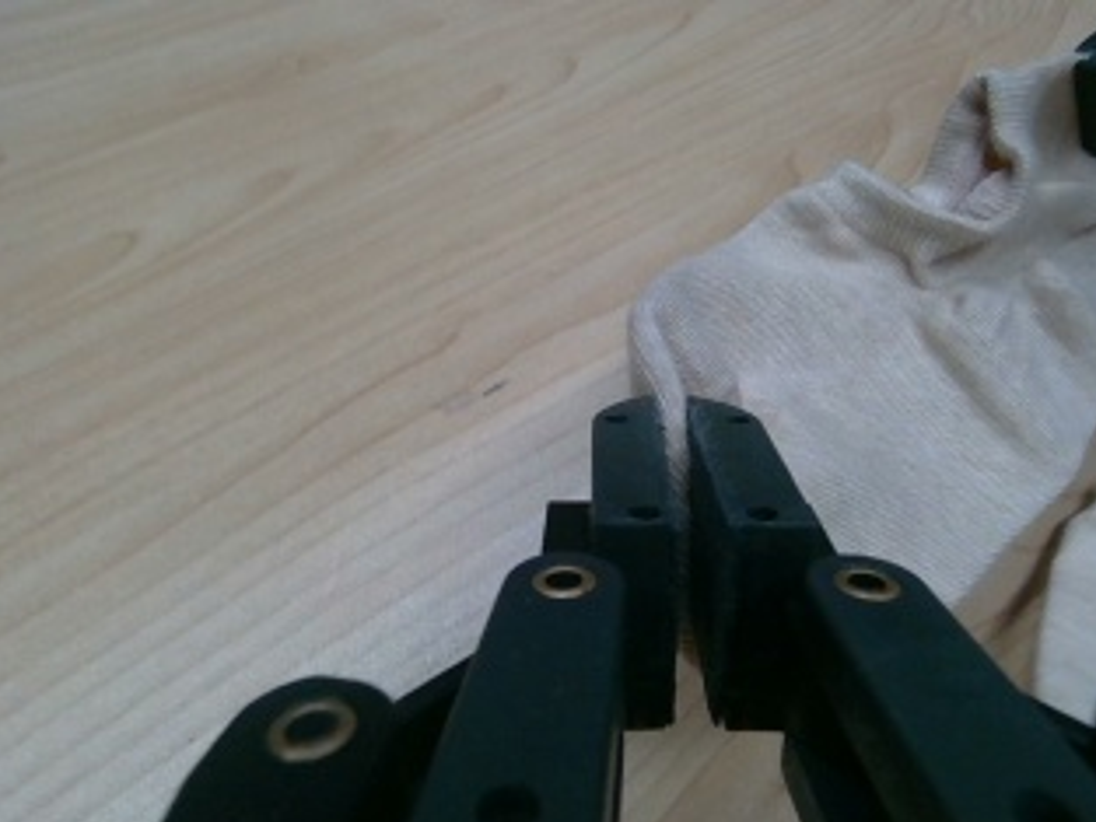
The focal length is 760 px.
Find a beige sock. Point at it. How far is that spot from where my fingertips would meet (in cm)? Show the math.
Where the fingertips would meet: pixel (660, 470), depth ≈ 11.4 cm
Beige sock: pixel (926, 320), depth ≈ 16.0 cm
Forward = object depth - fingertip depth = 16.0 - 11.4 = 4.6 cm
Right of the fingertips ≈ 6.0 cm
Down from the fingertips ≈ -2.9 cm
Total distance = √(forward² + right² + down²) = √(4.6² + 6.0² + (-2.9)²) = 8.1 cm
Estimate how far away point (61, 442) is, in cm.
17.4
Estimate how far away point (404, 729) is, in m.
0.061
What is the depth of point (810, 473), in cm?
13.2
